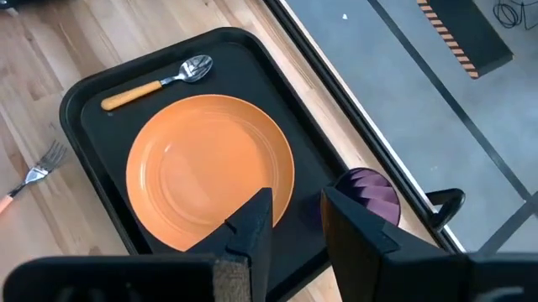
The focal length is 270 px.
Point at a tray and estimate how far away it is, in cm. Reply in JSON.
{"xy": [245, 76], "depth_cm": 51.2}
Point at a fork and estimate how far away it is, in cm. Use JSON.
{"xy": [49, 162], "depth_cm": 40.1}
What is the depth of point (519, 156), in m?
1.726
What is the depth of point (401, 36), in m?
1.820
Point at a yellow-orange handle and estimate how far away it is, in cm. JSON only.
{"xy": [113, 101], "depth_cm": 43.8}
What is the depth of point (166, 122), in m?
0.434
